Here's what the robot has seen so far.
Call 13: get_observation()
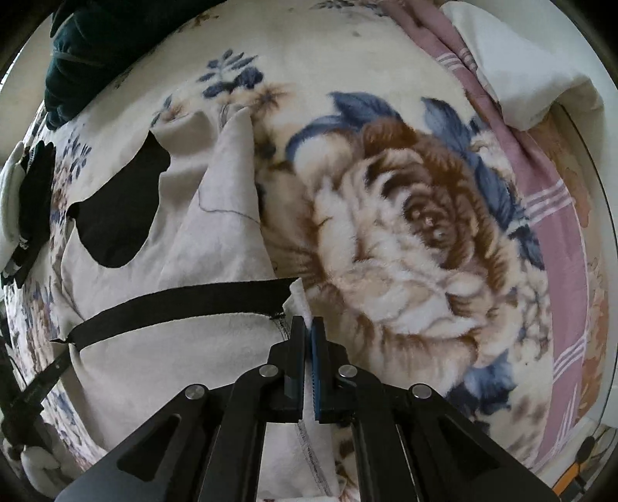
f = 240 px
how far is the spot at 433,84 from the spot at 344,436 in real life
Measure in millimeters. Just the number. 304
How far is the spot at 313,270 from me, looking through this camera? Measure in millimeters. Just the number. 159
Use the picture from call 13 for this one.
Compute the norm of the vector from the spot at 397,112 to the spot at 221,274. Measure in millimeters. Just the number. 179
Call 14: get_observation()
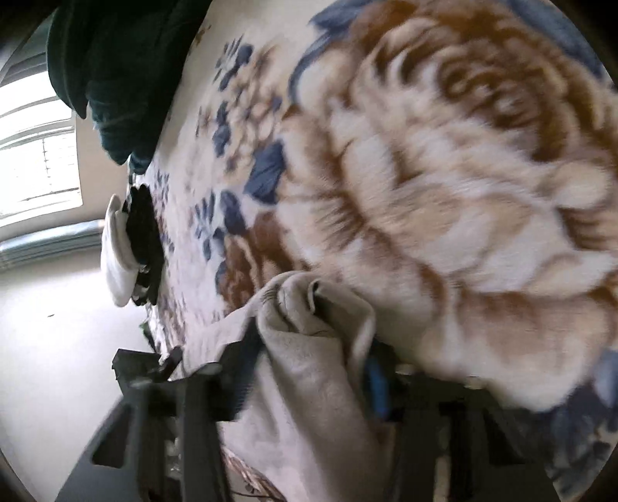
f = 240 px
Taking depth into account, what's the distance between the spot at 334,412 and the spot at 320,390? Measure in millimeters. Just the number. 12
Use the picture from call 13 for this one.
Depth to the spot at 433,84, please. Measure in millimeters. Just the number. 142
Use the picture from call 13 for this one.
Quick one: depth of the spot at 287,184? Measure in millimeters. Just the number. 165
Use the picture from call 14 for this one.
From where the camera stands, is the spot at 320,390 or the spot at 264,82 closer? spot at 320,390
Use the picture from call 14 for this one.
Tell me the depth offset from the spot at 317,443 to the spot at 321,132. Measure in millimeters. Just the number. 32
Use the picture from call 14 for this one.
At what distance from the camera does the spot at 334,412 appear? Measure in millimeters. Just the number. 89
